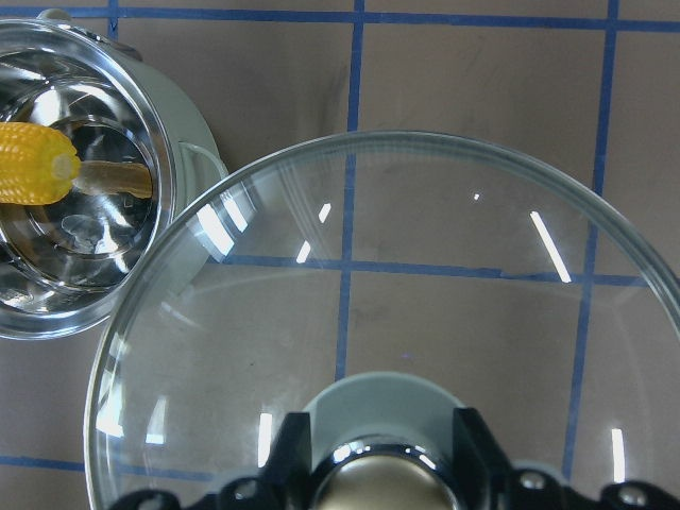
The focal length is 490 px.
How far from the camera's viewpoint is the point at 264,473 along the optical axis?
0.12 metres

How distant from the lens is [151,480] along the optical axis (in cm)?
21.7

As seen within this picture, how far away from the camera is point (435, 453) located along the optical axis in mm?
138

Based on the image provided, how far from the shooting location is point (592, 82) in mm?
458

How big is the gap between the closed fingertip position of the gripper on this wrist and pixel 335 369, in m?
0.30

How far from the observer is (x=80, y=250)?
461 millimetres

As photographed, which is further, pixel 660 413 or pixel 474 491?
pixel 660 413

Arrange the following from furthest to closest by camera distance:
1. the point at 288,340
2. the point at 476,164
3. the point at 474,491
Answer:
the point at 288,340 > the point at 476,164 > the point at 474,491

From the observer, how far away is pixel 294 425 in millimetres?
142

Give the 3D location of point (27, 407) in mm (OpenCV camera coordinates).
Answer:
(-347, 169, 530)

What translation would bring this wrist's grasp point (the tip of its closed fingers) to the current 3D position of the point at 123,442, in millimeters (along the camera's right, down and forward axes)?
(-105, 21, 48)

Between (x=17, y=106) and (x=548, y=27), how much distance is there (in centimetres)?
49.2

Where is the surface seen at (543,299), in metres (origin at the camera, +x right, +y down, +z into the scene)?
(0.190, 0.046, 0.473)

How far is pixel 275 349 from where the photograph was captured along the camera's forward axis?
1.256 feet

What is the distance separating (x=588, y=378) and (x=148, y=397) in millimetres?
424

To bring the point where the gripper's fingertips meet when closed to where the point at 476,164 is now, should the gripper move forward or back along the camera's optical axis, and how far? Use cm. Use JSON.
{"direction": "forward", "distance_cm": 3.3}

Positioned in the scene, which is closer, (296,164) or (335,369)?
(296,164)

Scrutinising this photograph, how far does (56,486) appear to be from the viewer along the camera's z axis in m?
0.54

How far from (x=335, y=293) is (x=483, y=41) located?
0.903ft

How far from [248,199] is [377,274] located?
0.28 m

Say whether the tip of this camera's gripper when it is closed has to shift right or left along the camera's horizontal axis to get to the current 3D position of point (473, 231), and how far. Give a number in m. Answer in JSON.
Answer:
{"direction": "right", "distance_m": 0.109}

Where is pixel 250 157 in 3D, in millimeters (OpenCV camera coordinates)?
(-95, -93, 486)

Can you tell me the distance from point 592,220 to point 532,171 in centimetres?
2.9

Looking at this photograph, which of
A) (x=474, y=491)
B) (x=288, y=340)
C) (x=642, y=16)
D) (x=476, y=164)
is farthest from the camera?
(x=642, y=16)

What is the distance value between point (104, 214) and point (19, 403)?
0.824 ft

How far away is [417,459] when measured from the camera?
0.436 feet

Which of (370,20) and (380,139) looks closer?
(380,139)
